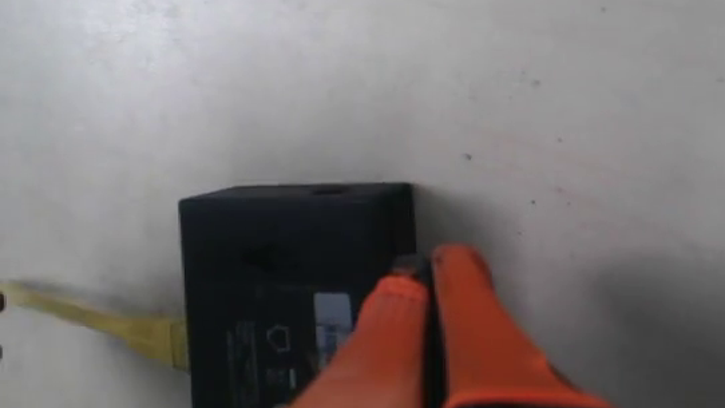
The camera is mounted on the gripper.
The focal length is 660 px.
> gripper has to go right for the black network box at 284,261?
(A) Yes
(B) No
B
> Compute the distance along the gripper's forward axis from the finger tips to the black network box at 284,261.
(A) 16.1 centimetres
(B) 1.6 centimetres
(C) 7.4 centimetres
(D) 3.4 centimetres
D
